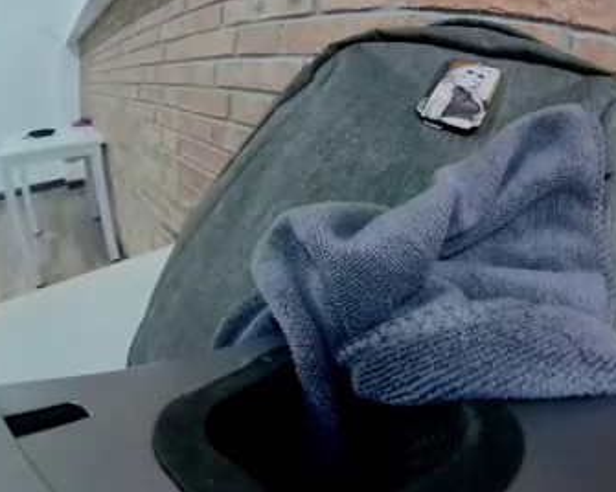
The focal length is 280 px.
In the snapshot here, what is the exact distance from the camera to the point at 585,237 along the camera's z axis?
0.096 m

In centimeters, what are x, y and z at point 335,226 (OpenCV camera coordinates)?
(1.0, -0.7, 10.0)

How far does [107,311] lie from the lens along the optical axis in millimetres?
367

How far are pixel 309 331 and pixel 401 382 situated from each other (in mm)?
32

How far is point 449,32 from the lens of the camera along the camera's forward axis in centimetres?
16.2

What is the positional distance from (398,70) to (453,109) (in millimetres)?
67

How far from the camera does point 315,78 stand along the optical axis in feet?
0.714

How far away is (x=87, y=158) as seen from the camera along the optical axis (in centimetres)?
132.9

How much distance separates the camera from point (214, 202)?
0.639ft

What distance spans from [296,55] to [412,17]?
0.174 meters

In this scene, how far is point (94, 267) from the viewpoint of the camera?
1.554 meters

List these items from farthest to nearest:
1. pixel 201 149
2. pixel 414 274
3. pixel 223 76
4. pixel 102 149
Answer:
pixel 102 149 → pixel 201 149 → pixel 223 76 → pixel 414 274

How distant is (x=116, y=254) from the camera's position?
160.2 centimetres

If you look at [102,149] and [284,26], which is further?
[102,149]

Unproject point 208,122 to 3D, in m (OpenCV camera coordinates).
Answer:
(-0.211, -0.249, 0.529)

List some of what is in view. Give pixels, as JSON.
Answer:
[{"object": "blue-grey cloth", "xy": [460, 261]}]

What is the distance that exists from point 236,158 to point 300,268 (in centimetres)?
14.9

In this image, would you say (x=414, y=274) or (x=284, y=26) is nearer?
(x=414, y=274)
